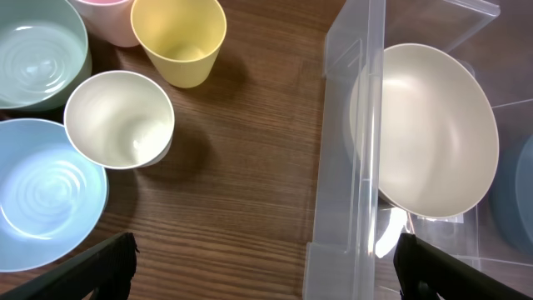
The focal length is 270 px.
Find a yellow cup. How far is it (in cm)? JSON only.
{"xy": [178, 26], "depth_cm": 27.8}
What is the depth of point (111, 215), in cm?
26.4
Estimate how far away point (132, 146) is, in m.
0.276
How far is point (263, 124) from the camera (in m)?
0.317
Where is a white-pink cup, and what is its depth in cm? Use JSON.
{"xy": [104, 13], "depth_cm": 22.6}
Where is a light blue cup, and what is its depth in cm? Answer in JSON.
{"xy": [52, 182], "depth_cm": 25.4}
